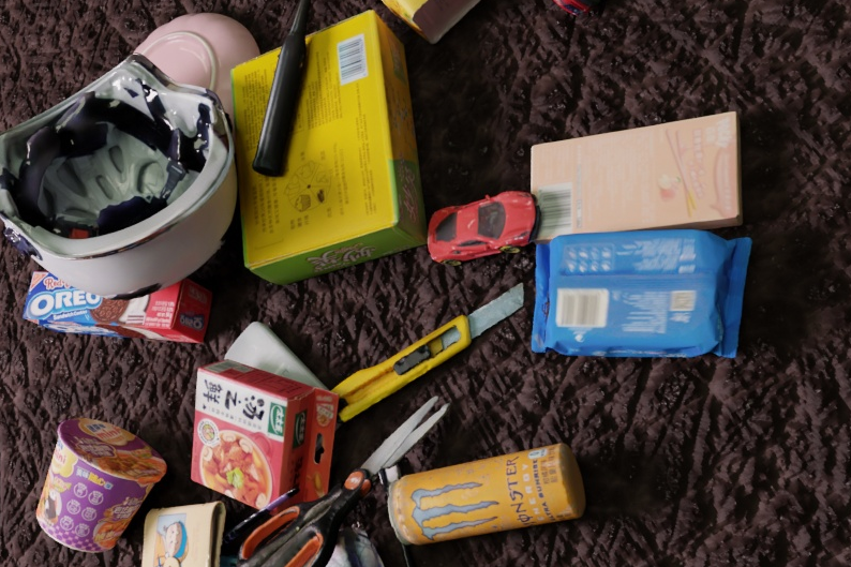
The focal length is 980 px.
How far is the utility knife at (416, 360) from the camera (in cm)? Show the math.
Edge pixels: (340, 403), (523, 291)
Physical size across the view ≈ 18.3 cm
Size in the image = √((523 - 340)² + (403 - 291)²) = 215 px
Depth = focal length × physical size / size in the image = 980 × 18.3 / 215 = 83.4 cm
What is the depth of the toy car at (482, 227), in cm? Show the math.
Edge pixels: (427, 242), (538, 212)
Physical size across the view ≈ 9.6 cm
Size in the image = √((538 - 427)² + (242 - 212)²) = 115 px
Depth = focal length × physical size / size in the image = 980 × 9.6 / 115 = 81.8 cm
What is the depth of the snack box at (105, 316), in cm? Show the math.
Edge pixels: (25, 297), (210, 311)
Physical size across the view ≈ 19.1 cm
Size in the image = √((210 - 25)² + (311 - 297)²) = 186 px
Depth = focal length × physical size / size in the image = 980 × 19.1 / 186 = 100.6 cm
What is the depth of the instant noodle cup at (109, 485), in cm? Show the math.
Edge pixels: (123, 428), (64, 545)
Physical size across the view ≈ 12.8 cm
Size in the image = √((123 - 64)² + (545 - 428)²) = 131 px
Depth = focal length × physical size / size in the image = 980 × 12.8 / 131 = 95.8 cm
